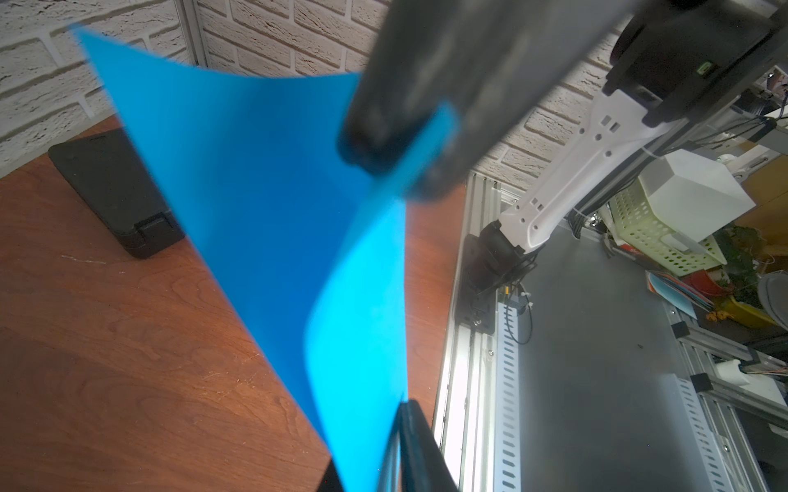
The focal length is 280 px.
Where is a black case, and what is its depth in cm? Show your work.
Location: (111, 187)
Edges: (82, 137), (152, 255)
Apparent span = sqrt((152 - 82)^2 + (255 - 137)^2) = 137 px
Real span ≈ 19.9 cm
Depth = focal length * real span / apparent span = 280 * 19.9 / 137 = 40.7 cm
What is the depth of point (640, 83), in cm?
26.5
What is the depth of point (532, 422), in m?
0.425
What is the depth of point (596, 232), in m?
0.725
